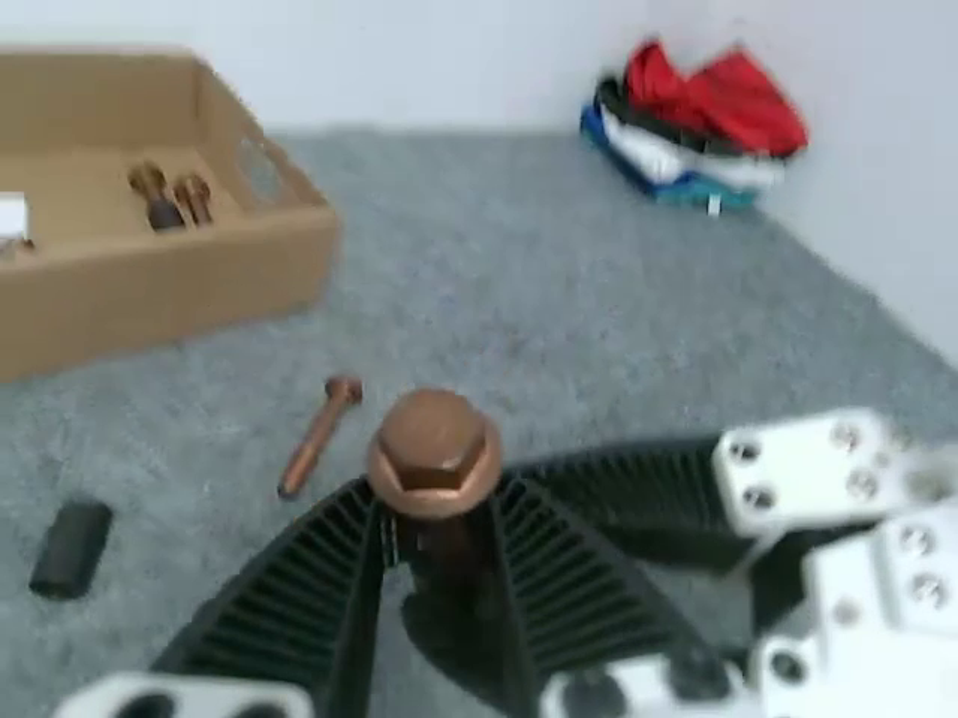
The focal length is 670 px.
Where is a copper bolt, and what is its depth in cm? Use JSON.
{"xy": [436, 446], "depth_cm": 10.9}
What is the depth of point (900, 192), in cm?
61.0
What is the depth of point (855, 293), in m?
0.649
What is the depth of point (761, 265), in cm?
62.7
